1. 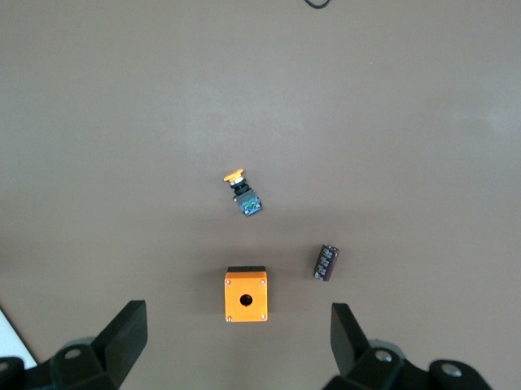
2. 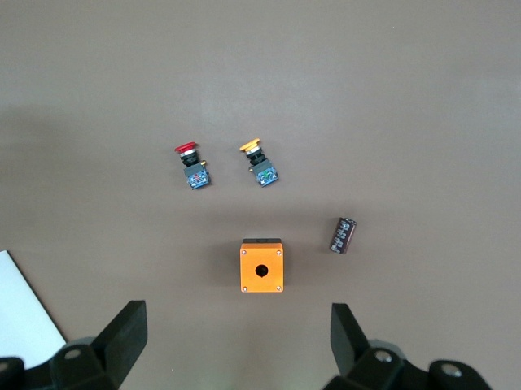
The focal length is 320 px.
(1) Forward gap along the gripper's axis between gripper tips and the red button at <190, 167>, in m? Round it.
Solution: 0.39 metres
